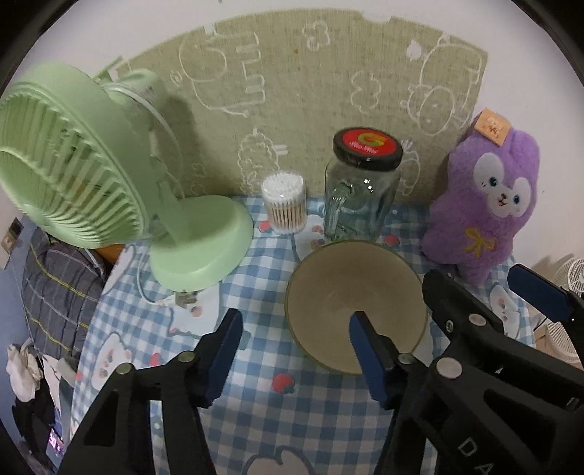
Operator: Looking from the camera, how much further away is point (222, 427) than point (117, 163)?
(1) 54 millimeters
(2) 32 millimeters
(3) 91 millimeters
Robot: 3
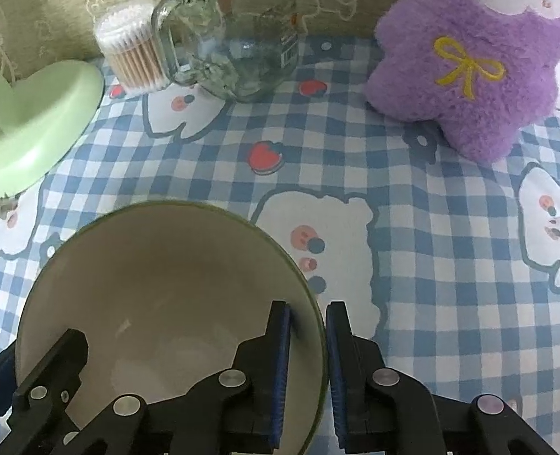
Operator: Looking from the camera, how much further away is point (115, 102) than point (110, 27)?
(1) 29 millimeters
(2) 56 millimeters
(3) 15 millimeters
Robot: 2
